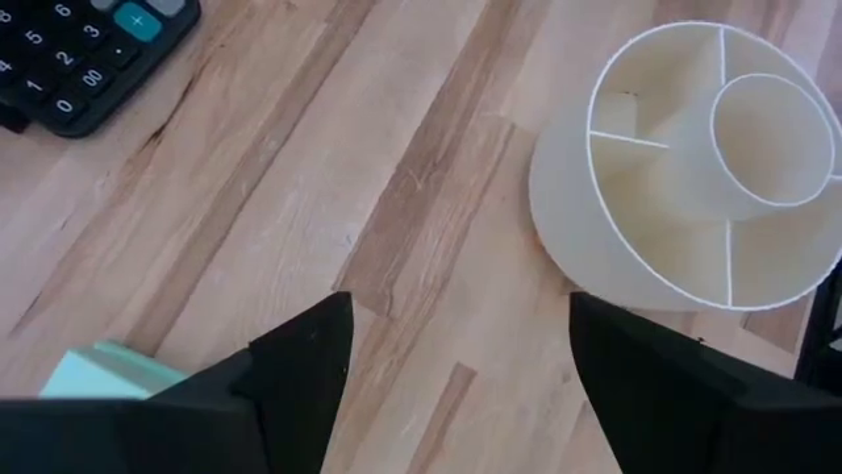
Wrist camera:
Assuming x increases rightward, does the white divided dish located at column 686, row 175 have a smaller x-coordinate than the image's centre pixel?
=> no
Which side of the photo is the pale green block located at column 103, row 370 not on, left or right?
=> right
